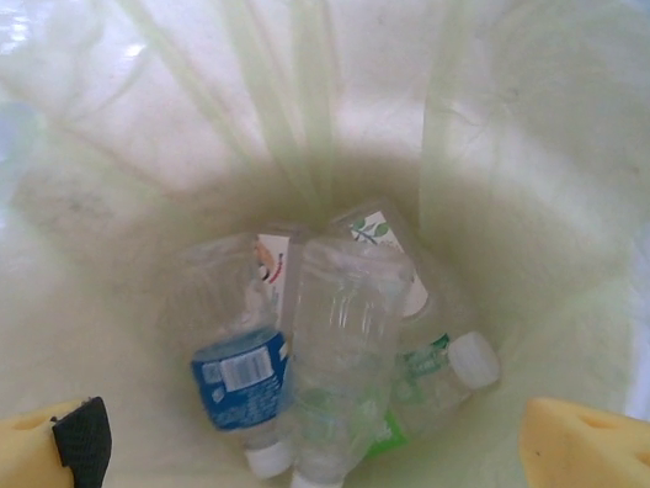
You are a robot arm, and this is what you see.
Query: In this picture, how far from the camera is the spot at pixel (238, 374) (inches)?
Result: Depth: 11.7 in.
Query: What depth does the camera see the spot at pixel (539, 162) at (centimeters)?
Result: Estimated at 19.9 cm.
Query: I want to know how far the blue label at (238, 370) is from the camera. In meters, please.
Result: That's 0.297 m.
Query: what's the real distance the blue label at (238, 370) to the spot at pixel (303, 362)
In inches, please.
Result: Around 1.6 in, point to point.
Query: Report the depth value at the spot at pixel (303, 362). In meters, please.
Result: About 0.305 m from the camera.
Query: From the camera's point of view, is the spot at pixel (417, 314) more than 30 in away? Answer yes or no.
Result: No.
